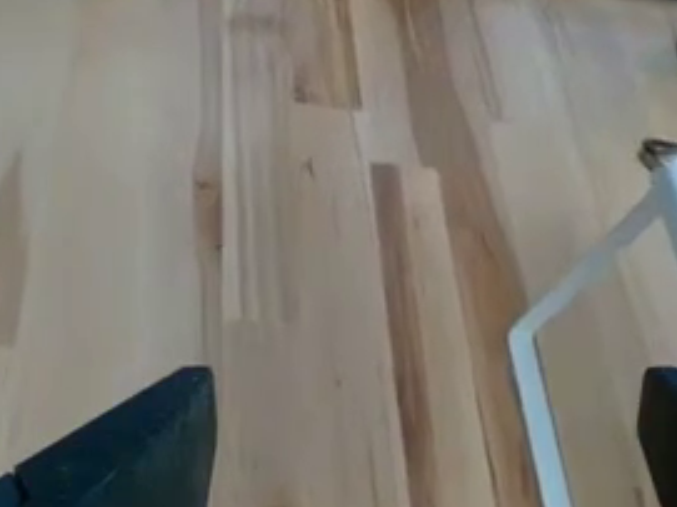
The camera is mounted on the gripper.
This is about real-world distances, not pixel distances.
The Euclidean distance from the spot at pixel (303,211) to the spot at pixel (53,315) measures 14.6 cm.
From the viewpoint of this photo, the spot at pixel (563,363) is 45.1 cm away.
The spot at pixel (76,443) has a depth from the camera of 8.2 cm.
